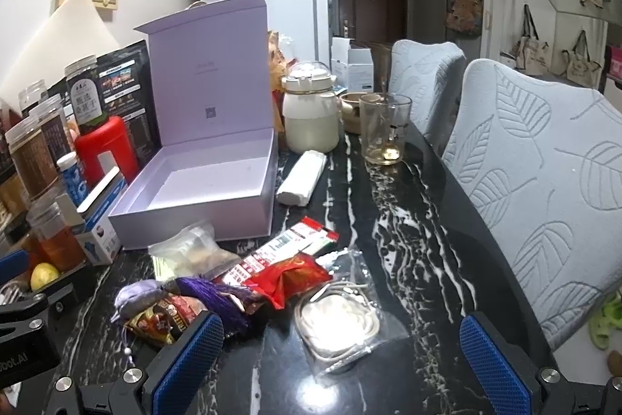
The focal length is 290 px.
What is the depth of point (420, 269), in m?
0.30
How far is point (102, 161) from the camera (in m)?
0.31
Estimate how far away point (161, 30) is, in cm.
33.6
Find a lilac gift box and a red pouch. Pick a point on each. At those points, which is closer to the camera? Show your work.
Lilac gift box: at (216, 161), depth ≈ 48.6 cm
Red pouch: at (294, 275), depth ≈ 24.9 cm
Comparison: 24.9 < 48.6
Closer to the camera: red pouch
